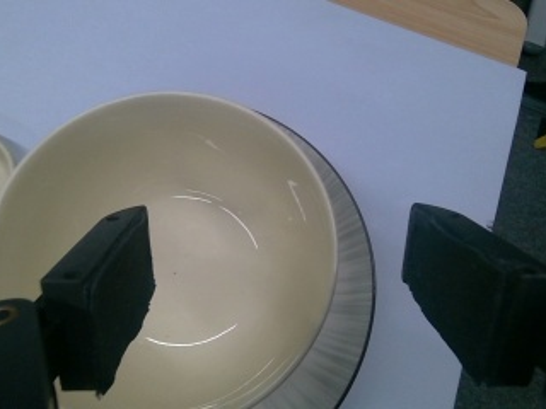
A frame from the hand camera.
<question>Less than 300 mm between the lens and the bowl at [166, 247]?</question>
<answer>Yes.</answer>
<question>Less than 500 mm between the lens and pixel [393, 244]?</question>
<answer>Yes.</answer>
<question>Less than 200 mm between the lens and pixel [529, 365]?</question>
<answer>Yes.</answer>
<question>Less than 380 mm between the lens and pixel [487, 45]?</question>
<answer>Yes.</answer>
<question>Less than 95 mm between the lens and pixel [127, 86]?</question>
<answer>No.</answer>
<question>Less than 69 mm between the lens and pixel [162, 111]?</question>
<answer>No.</answer>
